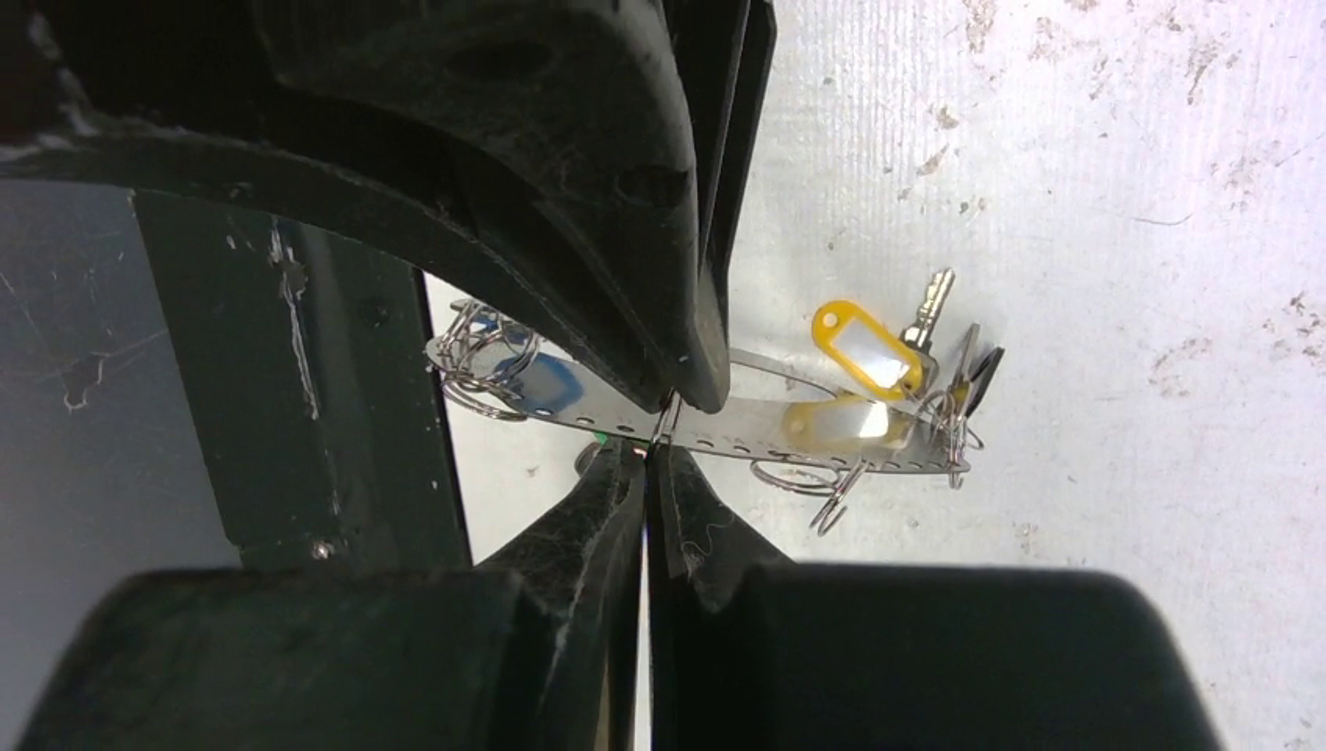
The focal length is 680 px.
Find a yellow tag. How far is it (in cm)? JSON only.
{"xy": [849, 335], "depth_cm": 27.1}
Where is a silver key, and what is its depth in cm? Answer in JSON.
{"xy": [918, 332], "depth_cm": 26.9}
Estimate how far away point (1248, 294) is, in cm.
24.6
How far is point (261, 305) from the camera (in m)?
0.313
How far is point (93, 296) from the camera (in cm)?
32.7
